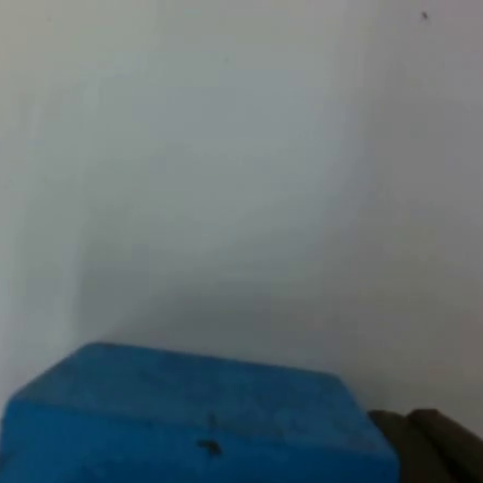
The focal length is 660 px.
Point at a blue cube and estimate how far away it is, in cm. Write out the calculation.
Location: (125, 432)
Edge pixels: (0, 432), (380, 432)
Size in pixels = 380 - 0 = 380 px
Physical size ~ 5.4 cm
Depth = focal length * physical size / size in pixels = 660 * 5.4 / 380 = 9.4 cm
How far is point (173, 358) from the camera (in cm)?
12.9
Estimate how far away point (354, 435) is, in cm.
9.2
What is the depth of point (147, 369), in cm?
11.8
